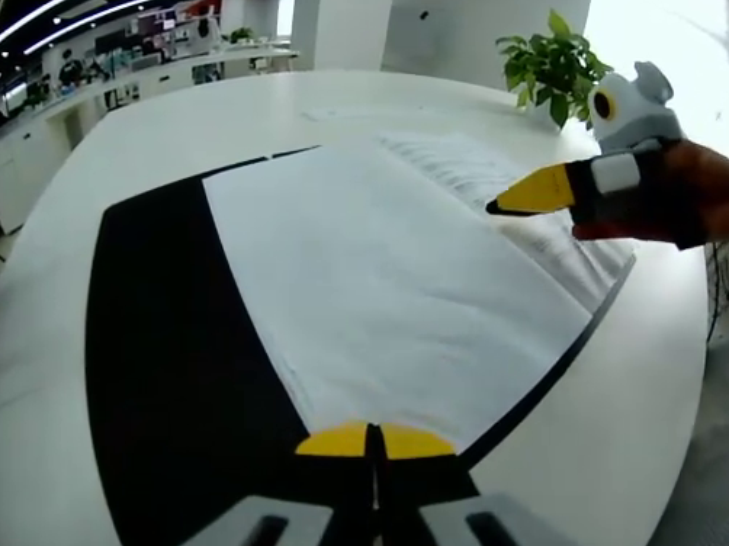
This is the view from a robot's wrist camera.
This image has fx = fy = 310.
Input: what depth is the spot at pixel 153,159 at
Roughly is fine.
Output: Approximately 12in
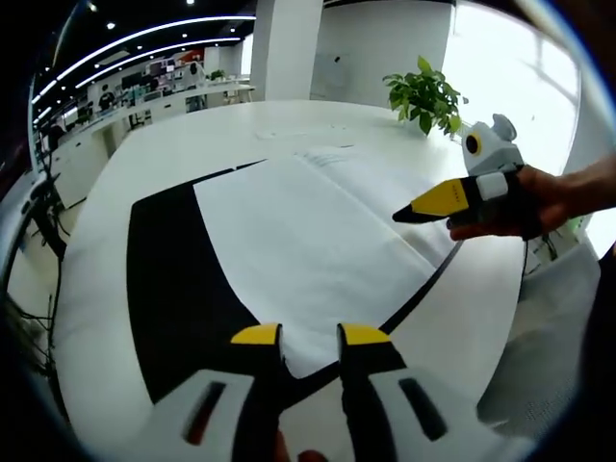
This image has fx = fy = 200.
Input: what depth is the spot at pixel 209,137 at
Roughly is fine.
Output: Approximately 17in
